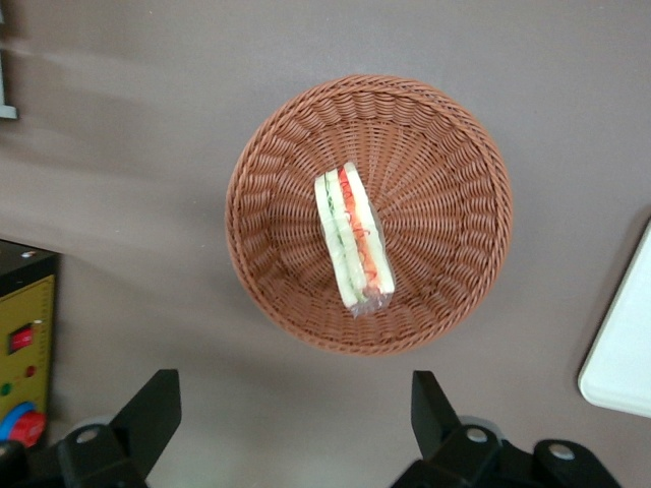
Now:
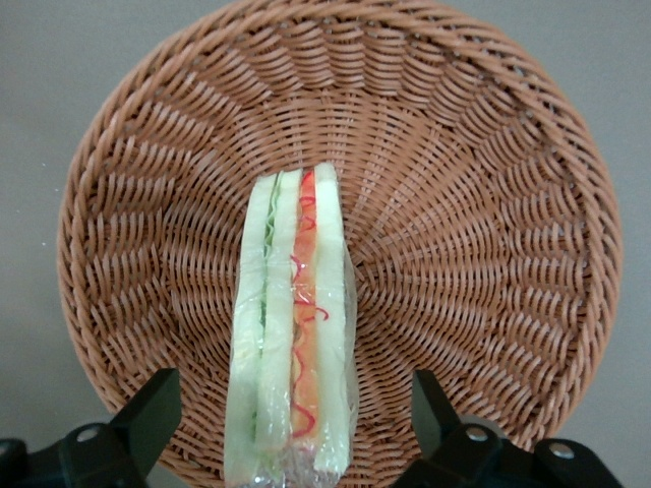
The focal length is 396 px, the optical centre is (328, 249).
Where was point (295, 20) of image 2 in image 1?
[319, 100]
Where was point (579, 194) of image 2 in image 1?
[476, 145]
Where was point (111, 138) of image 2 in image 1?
[244, 179]
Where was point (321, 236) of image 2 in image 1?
[356, 198]
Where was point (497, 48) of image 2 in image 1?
[417, 88]
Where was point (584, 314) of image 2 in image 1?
[496, 204]
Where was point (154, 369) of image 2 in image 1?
[284, 294]
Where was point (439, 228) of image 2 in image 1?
[415, 179]
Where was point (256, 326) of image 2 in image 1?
[339, 244]
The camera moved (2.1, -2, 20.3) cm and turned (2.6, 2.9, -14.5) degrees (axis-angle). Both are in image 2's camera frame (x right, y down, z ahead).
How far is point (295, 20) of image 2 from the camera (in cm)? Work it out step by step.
Match in image 1: (319, 100)
Lens distortion: small
Corrected for the turn = (319, 100) rotated by (-2.6, -2.9, 14.5) degrees = (334, 120)
Parallax in y = 120 − 20 = 100 px
Pixels from centre = 120 − 249 = -129 px
Depth = (focal length × move down − pixels from centre × move ahead) / parallax = (396 × (-2) − (-129) × 20.3) / 100 = (-792 − (-2618.7)) / 100 = 1826.7 / 100 = 18.3 cm
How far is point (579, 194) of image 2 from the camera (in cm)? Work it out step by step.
Match in image 1: (476, 145)
Lens distortion: small
Corrected for the turn = (476, 145) rotated by (-2.6, -2.9, 14.5) degrees = (471, 202)
Parallax in x = 471 − 579 = -108 px
Pixels from centre = 471 − 328 = 143 px
Depth = (focal length × move right − pixels from centre × move ahead) / parallax = (396 × 2.1 − 143 × 20.3) / (-108) = (831.6 − 2902.9) / (-108) = -2071.3 / (-108) = 19.2 cm
